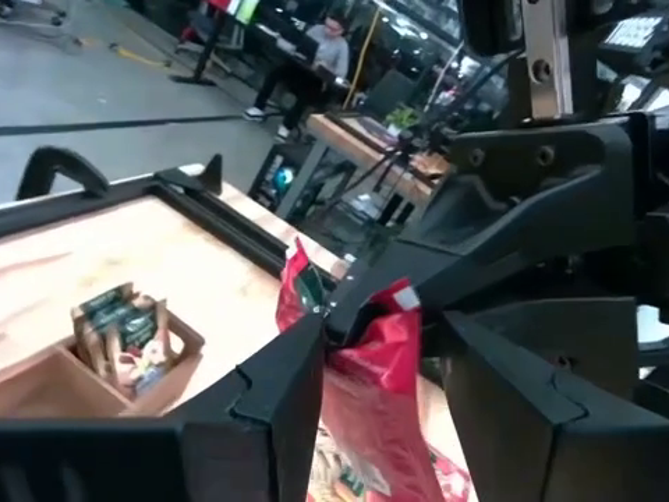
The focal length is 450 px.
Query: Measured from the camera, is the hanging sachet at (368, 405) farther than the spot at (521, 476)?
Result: Yes
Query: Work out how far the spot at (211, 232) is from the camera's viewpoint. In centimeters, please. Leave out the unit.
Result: 64.9
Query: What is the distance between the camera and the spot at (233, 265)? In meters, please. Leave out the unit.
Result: 0.611
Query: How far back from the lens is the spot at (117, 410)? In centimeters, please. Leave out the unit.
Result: 31.2
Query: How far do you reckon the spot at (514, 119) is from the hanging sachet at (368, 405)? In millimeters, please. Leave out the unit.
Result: 99
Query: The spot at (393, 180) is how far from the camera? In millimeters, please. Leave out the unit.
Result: 1711
